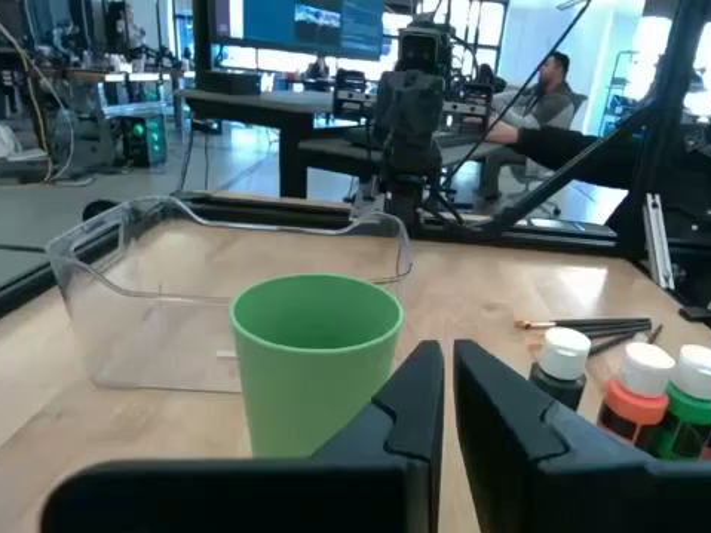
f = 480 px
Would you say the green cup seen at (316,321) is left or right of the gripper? left
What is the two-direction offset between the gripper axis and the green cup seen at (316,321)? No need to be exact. 6 cm to the left, 7 cm down
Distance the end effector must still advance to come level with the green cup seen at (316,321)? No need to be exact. ~15 cm
